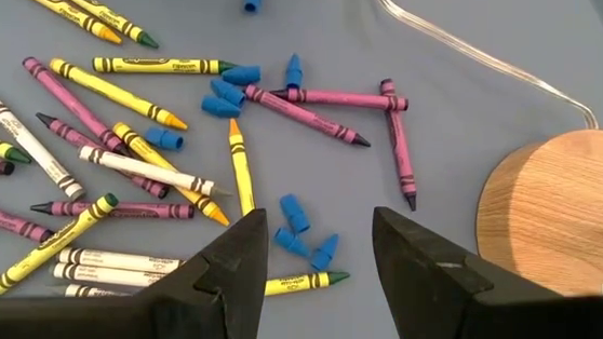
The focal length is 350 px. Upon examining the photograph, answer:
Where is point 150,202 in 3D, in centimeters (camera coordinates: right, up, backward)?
(-9.1, -2.0, -20.8)

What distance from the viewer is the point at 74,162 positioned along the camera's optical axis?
20.6 cm

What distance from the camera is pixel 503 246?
218mm

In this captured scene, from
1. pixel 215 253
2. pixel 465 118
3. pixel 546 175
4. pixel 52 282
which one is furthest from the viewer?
pixel 465 118

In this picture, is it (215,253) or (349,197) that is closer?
(215,253)

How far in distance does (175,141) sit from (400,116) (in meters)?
0.152

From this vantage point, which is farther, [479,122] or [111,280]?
[479,122]

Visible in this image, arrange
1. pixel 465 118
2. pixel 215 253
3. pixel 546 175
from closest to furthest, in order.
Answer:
pixel 215 253 < pixel 546 175 < pixel 465 118

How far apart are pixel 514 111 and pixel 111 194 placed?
0.281m

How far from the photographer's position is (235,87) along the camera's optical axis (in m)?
0.227

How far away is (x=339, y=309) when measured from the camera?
21.5 cm

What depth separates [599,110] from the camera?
279 mm

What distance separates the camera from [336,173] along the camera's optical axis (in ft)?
0.765

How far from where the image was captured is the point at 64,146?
206 mm

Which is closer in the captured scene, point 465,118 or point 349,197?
point 349,197

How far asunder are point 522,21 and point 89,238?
0.350 metres

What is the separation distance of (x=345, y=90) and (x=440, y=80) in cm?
7.3

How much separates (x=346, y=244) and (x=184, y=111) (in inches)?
5.29

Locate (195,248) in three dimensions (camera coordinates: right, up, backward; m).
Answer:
(-0.064, -0.048, -0.208)

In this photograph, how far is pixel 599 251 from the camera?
21.8 cm

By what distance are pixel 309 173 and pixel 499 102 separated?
0.510ft

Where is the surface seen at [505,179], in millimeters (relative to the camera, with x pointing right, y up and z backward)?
(131, -7, -232)

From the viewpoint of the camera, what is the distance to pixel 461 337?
0.211 feet
